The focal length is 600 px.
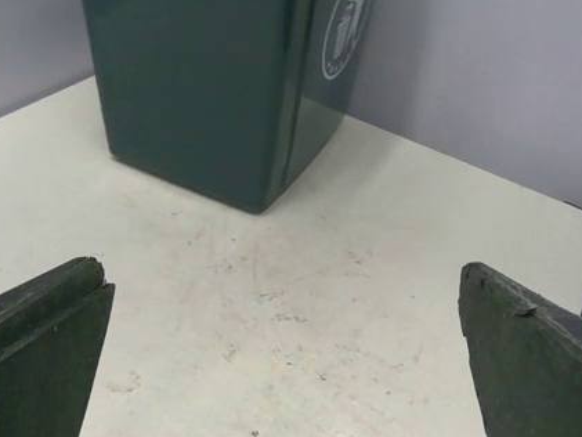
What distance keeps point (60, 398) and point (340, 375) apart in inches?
16.27

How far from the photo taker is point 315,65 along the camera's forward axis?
58.4 cm

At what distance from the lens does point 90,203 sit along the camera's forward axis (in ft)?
2.110

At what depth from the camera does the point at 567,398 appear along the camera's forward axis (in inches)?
3.48

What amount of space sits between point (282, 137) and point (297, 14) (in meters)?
0.133

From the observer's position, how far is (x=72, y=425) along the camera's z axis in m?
0.129

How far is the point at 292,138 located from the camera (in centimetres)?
61.3

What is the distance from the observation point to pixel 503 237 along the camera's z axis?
679 mm

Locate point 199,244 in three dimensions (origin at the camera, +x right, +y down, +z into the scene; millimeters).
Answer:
(-93, 26, 617)

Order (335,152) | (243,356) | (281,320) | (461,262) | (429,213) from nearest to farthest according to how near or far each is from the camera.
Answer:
1. (243,356)
2. (281,320)
3. (461,262)
4. (429,213)
5. (335,152)

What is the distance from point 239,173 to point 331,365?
22.1 centimetres

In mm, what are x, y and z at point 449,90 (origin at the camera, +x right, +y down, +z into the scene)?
(219, -175, 813)

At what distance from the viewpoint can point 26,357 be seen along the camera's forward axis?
4.18 inches

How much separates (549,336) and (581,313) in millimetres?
570

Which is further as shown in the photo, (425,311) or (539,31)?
(539,31)

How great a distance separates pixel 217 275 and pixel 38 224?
0.194 metres

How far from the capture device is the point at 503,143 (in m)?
0.811

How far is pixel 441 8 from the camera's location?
2.502 feet

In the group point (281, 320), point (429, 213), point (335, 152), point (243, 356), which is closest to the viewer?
point (243, 356)

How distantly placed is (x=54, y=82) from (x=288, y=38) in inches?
17.31

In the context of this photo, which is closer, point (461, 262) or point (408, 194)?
point (461, 262)

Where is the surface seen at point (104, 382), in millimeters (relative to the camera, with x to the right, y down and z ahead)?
(-149, 131, 483)

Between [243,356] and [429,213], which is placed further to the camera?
[429,213]
